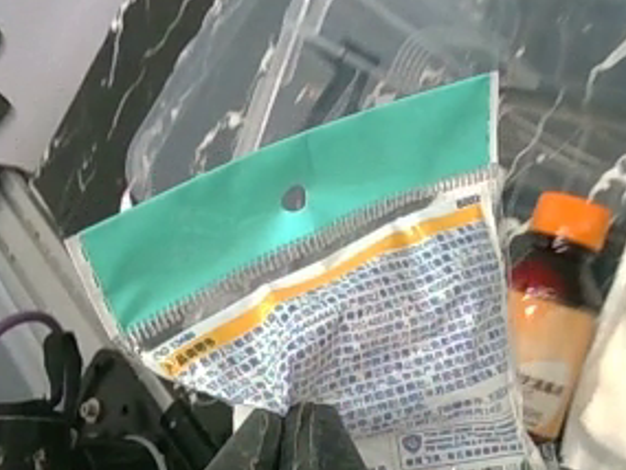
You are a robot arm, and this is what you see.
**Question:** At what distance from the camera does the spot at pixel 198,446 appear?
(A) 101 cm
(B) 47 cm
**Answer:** B

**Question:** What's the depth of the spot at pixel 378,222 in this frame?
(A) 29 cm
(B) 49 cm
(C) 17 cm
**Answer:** C

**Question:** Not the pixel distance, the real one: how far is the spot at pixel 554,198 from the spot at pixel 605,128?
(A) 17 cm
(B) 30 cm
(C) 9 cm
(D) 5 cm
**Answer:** D

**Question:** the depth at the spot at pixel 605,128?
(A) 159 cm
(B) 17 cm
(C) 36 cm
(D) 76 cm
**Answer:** C

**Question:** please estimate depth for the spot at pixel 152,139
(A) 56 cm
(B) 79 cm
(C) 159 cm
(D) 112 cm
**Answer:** A

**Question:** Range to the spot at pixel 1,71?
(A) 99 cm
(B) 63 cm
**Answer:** B

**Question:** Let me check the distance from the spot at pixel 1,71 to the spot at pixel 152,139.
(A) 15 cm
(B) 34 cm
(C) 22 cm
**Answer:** A

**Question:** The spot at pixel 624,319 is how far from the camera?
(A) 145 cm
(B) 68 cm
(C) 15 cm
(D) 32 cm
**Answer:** D

